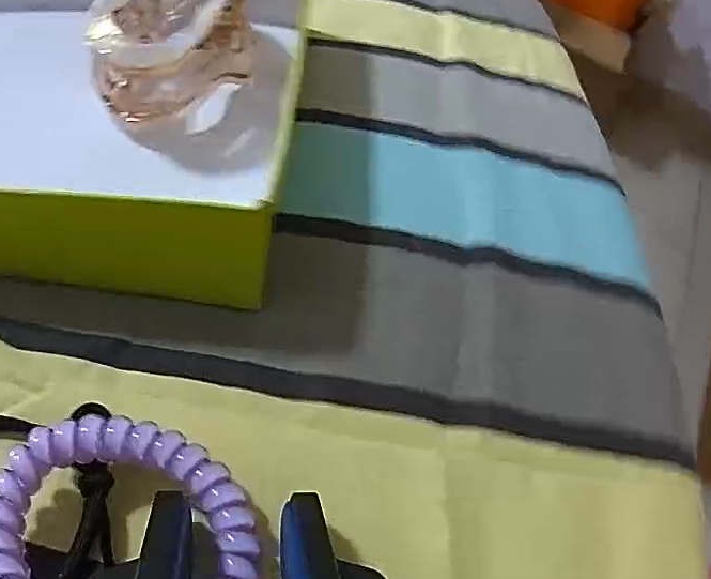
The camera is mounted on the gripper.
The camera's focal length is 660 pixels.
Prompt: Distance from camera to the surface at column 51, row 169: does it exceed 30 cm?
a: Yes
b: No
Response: b

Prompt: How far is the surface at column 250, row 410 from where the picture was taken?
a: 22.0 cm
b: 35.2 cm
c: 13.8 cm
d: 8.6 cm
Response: c

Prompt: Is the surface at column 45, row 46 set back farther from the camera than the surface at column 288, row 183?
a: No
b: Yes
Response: b

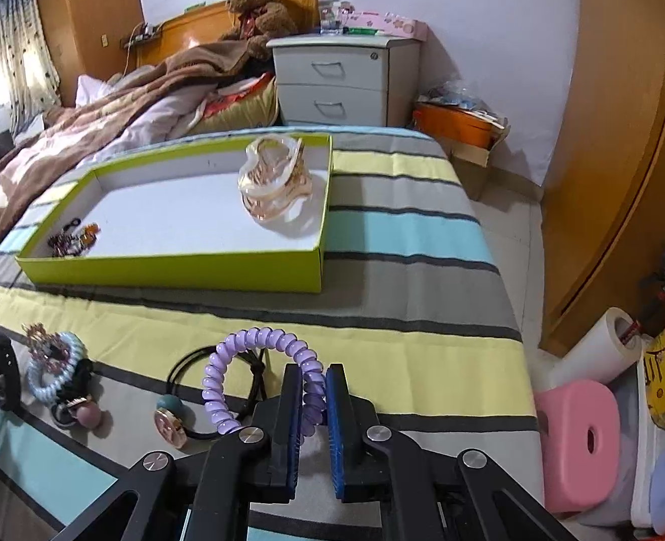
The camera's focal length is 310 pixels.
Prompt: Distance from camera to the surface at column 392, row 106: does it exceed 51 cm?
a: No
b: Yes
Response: b

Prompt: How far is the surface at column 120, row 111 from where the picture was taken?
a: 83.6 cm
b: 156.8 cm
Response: a

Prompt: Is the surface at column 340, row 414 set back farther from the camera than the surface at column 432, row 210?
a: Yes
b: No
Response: b

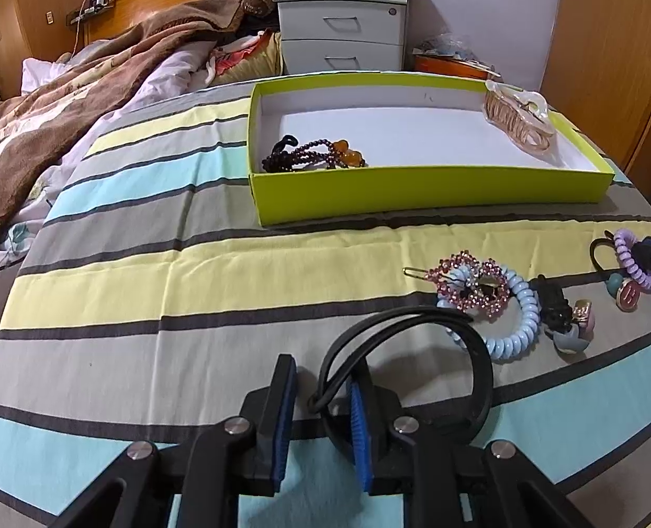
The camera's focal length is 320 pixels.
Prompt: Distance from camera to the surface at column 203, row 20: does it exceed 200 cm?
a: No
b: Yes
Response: a

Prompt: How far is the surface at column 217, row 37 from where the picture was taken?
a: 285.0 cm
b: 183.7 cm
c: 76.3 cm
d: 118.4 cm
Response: c

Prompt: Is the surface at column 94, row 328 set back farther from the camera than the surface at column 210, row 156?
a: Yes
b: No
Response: b

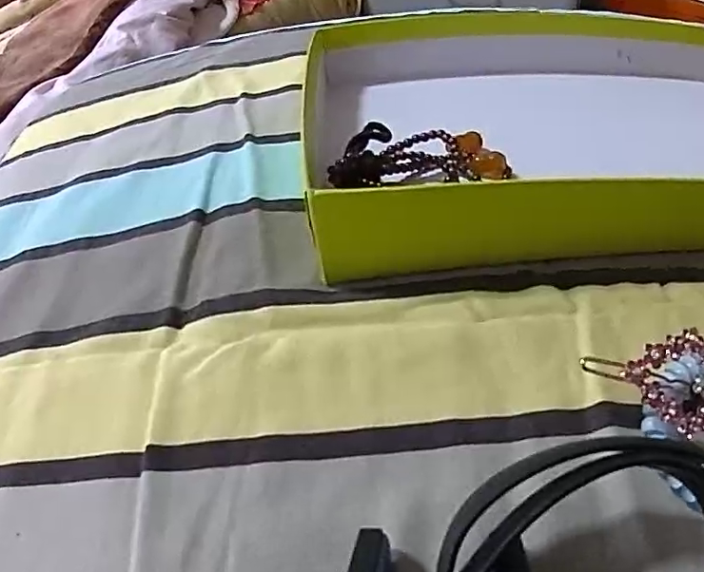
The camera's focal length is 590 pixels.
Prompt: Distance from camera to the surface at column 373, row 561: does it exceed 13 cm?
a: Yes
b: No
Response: b

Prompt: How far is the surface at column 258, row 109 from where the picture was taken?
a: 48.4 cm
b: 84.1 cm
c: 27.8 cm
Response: c

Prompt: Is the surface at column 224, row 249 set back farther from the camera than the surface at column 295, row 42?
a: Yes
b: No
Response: b

